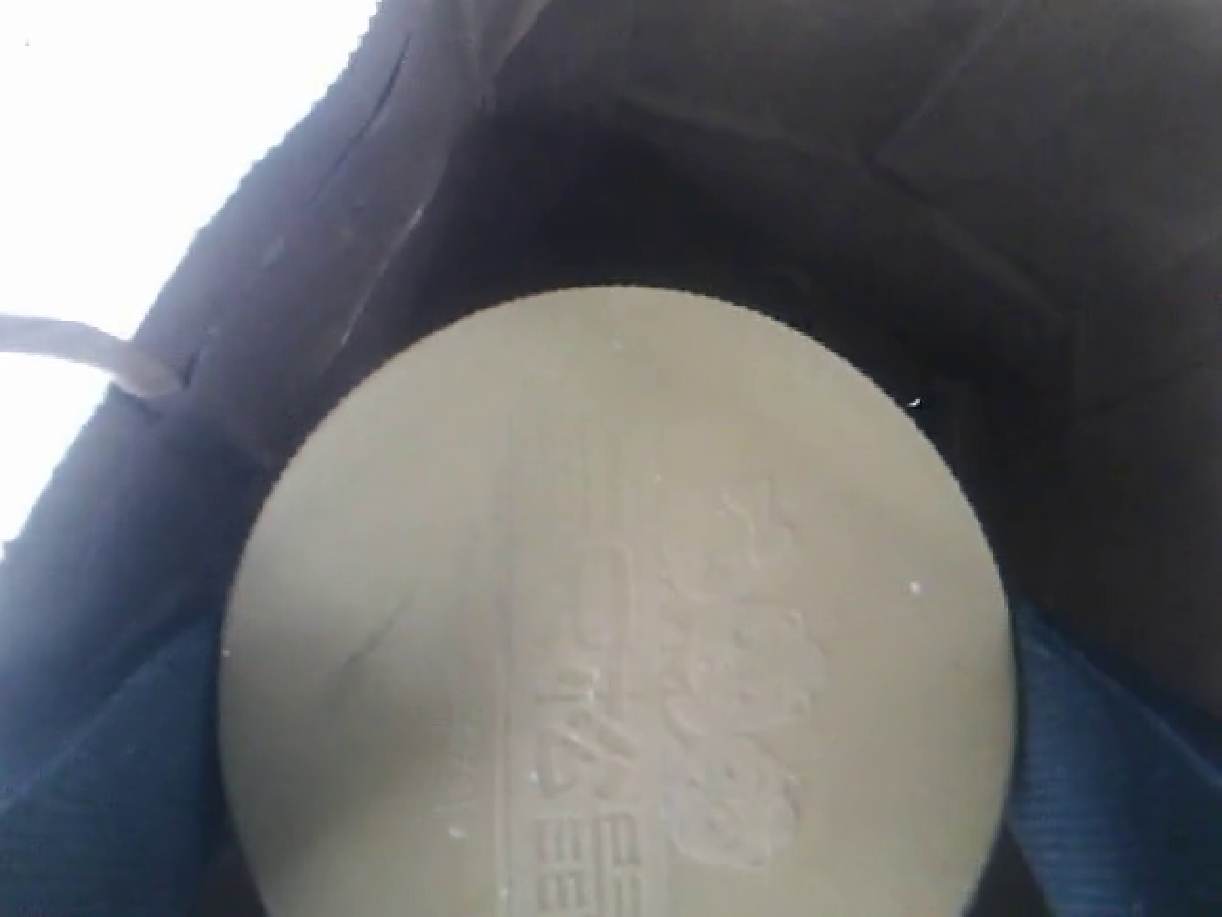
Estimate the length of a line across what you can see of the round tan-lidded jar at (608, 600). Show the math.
Actual size ~ 9.0 cm
Edges: (230, 600), (1005, 600)
Size in pixels = 1005 - 230 = 775 px
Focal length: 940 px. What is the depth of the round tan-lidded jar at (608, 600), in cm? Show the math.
Depth = focal length * actual size / size in pixels = 940 * 9.0 / 775 = 10.9 cm
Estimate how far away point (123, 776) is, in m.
0.091
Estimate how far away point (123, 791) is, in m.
0.091
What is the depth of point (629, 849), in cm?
10.4
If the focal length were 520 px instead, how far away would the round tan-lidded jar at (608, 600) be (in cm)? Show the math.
Depth = focal length * actual size / size in pixels = 520 * 9.0 / 775 = 6.0 cm
